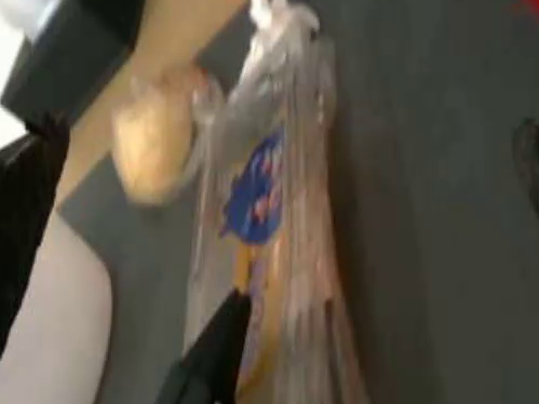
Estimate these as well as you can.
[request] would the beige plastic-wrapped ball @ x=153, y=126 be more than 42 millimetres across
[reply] yes
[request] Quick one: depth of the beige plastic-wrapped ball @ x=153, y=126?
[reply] 416 millimetres
